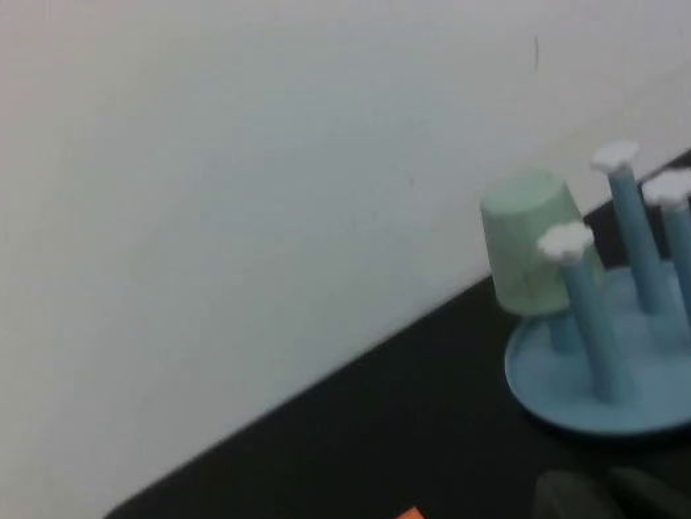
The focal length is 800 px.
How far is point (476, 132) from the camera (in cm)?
75.3
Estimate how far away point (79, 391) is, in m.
0.735
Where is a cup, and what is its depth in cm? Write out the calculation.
Position in the image: (529, 243)
Opposite edges: (524, 170), (548, 314)
Span in pixels = sqrt((548 - 524)^2 + (314 - 170)^2) = 146 px
Physical span: about 11.2 cm
Depth = focal length * physical span / span in pixels = 800 * 11.2 / 146 = 61.4 cm
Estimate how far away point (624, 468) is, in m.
0.550
